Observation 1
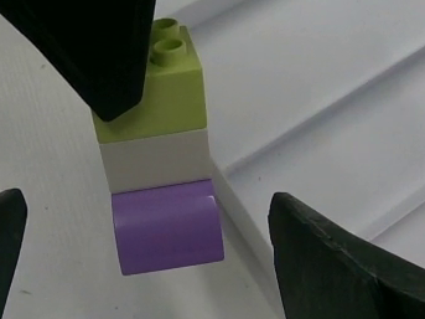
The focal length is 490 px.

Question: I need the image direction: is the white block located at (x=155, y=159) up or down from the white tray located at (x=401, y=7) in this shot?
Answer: down

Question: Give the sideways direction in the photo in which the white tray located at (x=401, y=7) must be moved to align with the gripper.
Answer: left

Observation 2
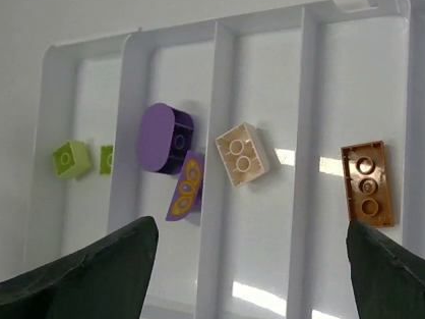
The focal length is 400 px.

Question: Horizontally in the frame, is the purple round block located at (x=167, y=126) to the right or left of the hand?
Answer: left

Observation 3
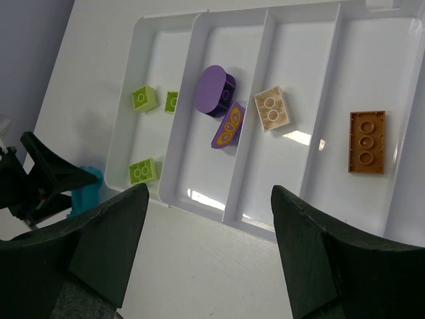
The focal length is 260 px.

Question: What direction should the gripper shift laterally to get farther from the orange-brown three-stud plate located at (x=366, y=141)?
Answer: left

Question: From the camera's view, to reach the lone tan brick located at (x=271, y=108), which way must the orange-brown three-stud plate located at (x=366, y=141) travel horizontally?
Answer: left

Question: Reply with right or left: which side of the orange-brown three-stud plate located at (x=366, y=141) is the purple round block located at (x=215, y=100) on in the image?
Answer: left

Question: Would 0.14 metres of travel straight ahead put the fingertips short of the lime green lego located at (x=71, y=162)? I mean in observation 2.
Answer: yes

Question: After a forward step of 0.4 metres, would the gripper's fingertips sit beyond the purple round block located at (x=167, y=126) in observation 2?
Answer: yes

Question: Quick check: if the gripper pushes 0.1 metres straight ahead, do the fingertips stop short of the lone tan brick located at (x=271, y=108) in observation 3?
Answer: yes

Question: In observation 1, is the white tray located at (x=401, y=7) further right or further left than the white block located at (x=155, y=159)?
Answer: right

